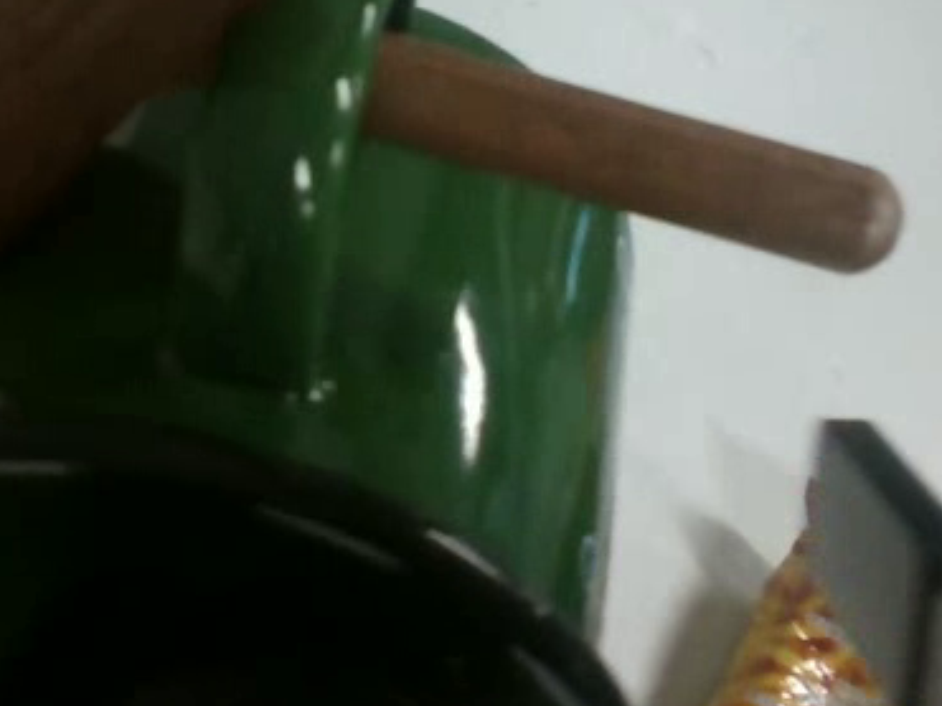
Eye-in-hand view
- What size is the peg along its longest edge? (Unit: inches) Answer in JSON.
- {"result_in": 1.8}
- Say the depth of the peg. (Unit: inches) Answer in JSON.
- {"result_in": 5.1}
